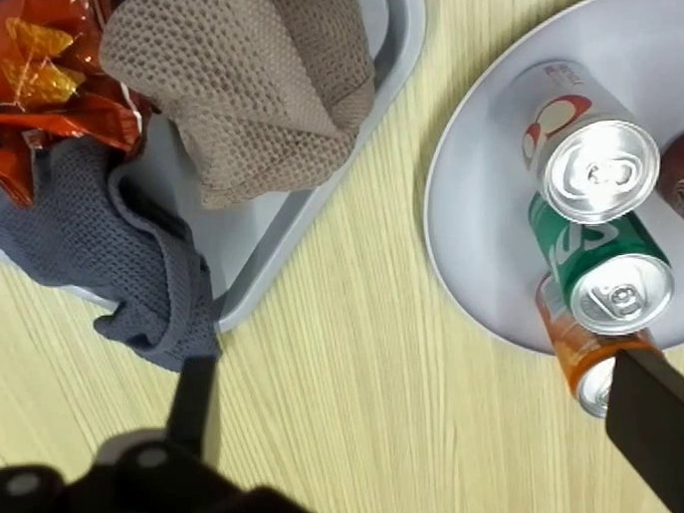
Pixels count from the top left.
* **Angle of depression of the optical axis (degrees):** 59°
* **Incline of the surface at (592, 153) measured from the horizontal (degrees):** 5°
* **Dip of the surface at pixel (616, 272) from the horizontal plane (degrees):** 2°
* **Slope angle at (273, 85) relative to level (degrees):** 11°
